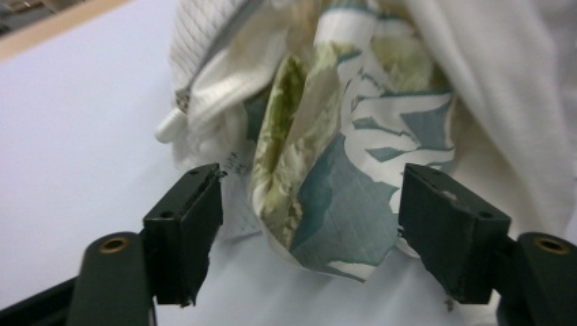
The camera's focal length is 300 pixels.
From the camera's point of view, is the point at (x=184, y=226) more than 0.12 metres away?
No.

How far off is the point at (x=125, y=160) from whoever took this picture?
Its depth is about 0.218 metres.

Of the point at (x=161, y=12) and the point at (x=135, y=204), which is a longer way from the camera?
I'd go with the point at (x=161, y=12).

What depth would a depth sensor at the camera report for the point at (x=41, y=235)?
Approximately 0.184 metres.

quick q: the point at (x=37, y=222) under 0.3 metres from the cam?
Yes.

